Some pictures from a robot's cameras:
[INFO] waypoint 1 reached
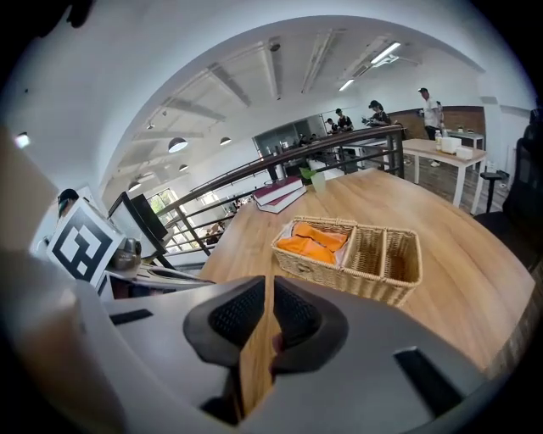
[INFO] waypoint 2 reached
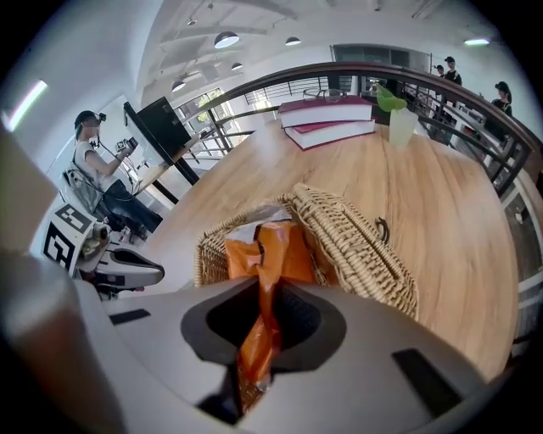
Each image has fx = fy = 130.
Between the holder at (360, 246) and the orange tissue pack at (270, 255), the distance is 7.7 centimeters.
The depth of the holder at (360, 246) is 9.2 centimeters.
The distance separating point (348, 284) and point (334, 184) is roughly 21.1 centimeters.
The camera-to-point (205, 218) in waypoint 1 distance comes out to 449.8 centimeters.
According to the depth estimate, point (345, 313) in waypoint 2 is 5.2 centimeters from the camera.
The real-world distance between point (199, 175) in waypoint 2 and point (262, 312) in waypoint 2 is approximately 272.7 centimeters.
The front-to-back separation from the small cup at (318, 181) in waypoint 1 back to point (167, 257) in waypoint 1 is 152.1 centimeters.
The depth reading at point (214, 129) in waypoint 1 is 493.9 centimeters.
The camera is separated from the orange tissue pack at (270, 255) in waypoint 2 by 10.5 centimeters.
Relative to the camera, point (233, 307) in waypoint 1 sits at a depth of 6.5 centimeters.
